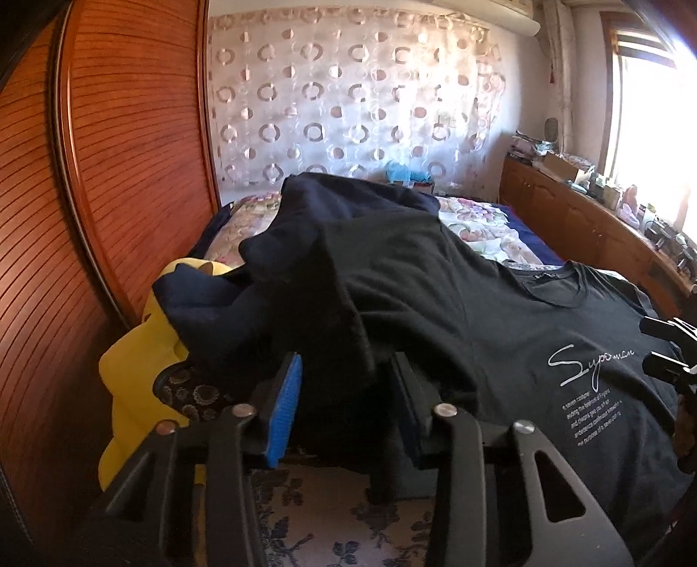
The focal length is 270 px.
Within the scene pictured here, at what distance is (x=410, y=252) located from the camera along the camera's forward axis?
16.9 cm

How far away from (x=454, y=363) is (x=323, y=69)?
1.96m

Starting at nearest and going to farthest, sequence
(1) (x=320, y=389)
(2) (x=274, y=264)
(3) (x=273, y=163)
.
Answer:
1. (1) (x=320, y=389)
2. (2) (x=274, y=264)
3. (3) (x=273, y=163)

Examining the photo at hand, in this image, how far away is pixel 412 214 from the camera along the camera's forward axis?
20.0 centimetres

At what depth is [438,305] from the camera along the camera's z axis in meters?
0.15

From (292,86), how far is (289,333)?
1934 millimetres

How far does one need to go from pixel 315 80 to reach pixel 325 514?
201.3 cm

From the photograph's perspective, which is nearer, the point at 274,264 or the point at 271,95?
the point at 274,264

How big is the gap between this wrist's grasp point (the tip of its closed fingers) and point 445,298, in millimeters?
74

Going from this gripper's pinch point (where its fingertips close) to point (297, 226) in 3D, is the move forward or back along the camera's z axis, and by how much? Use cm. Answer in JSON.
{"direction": "forward", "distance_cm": 5.0}

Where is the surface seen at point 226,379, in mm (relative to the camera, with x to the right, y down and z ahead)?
(-59, 44, 118)

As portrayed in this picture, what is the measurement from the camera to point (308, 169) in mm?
1798

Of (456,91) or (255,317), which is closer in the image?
(255,317)

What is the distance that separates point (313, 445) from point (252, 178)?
2041mm

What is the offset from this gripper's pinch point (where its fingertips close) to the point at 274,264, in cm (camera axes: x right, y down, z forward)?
(-4.1, -5.0, 2.0)

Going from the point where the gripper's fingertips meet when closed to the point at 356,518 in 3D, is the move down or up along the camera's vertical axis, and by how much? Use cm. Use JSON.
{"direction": "down", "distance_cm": 10.3}

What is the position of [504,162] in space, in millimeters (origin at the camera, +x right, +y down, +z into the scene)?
(1322, -1061, 1763)

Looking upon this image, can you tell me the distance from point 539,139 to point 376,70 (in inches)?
59.05

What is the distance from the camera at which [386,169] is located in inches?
72.19

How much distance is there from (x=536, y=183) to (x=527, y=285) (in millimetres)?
1796

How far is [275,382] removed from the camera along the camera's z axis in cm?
8.6

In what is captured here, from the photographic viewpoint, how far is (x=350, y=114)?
1565mm

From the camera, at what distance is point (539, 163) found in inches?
54.39

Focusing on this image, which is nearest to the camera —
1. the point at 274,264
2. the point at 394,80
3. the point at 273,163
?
the point at 274,264

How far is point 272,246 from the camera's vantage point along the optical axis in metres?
0.17

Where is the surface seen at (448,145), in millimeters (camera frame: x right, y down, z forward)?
(770, -1082, 1693)

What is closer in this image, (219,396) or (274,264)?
(219,396)
